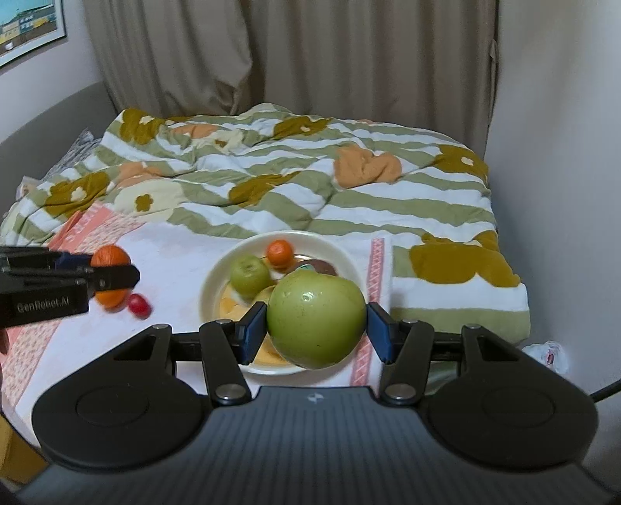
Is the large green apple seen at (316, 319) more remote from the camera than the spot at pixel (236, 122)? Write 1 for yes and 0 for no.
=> 0
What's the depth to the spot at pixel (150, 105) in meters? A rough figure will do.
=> Its depth is about 1.4 m.
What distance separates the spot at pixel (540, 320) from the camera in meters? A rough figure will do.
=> Estimated at 0.6 m.
